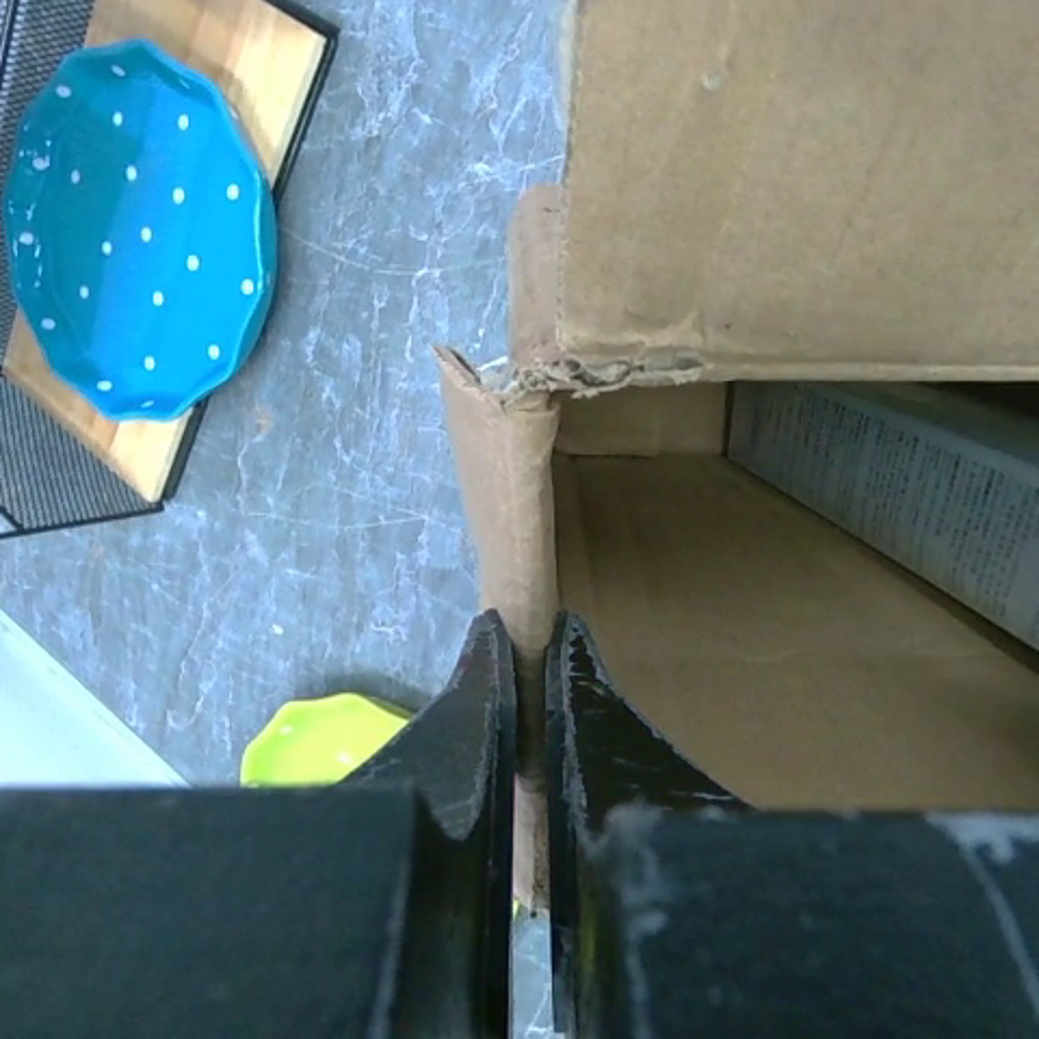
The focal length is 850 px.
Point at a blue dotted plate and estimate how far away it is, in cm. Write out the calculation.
Position in the image: (137, 193)
Edge pixels: (115, 43), (167, 419)
Size in pixels = √((167 - 115)² + (419 - 43)²) = 380 px
Actual size ≈ 19.3 cm
Distance from the camera = focal length · actual size / size in pixels = 850 · 19.3 / 380 = 43.2 cm
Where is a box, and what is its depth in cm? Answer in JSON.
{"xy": [810, 672], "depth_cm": 20.5}
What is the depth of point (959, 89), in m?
0.078
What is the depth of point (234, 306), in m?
0.450
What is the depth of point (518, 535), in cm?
11.9
